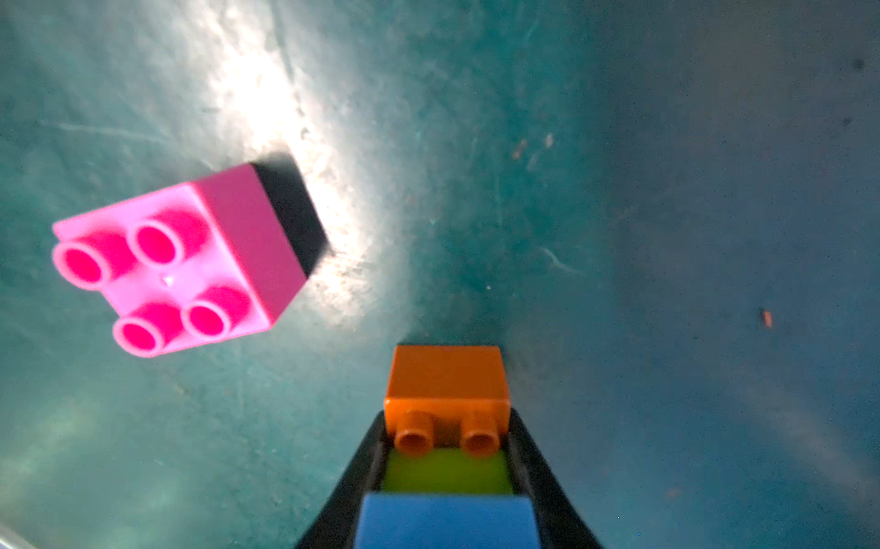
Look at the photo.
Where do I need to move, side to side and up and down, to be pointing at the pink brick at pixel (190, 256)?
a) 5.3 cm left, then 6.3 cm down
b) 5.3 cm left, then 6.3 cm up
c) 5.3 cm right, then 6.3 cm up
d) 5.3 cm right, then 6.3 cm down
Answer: b
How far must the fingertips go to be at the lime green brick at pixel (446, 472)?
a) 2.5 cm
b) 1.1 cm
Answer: a
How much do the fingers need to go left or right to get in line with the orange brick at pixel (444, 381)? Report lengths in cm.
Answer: 0.3 cm left
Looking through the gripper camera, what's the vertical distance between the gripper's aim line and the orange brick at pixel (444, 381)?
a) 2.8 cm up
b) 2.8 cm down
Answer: a
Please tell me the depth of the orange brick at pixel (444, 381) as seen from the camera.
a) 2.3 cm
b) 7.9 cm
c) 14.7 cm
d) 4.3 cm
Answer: b
